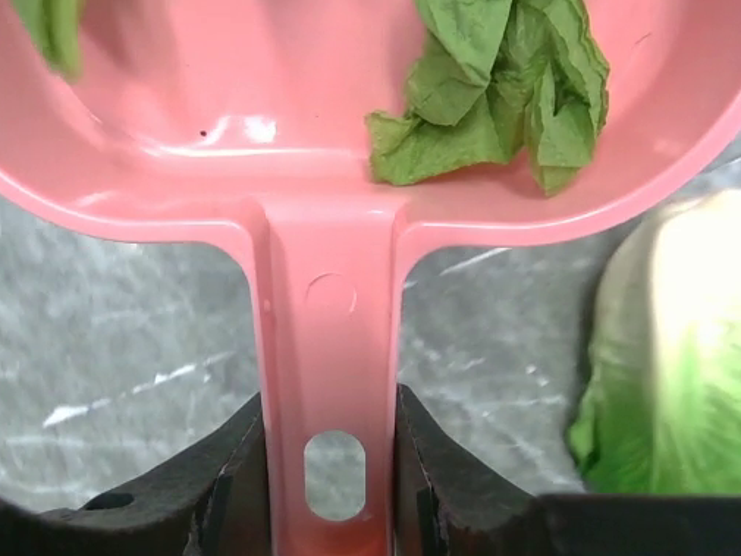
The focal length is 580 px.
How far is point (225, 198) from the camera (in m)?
0.105
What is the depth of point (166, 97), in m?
0.114
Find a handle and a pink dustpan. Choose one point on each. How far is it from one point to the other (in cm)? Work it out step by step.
Handle: pixel (323, 283), depth ≈ 10.4 cm
Pink dustpan: pixel (209, 126), depth ≈ 11.7 cm
Gap in the image plane ≈ 4.1 cm
Depth gap = 11.7 - 10.4 = 1.3 cm
Straight-line distance = √(gap in the image plane² + depth gap²) = √(4.1² + 1.3²) = 4.3 cm
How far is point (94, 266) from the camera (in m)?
0.295
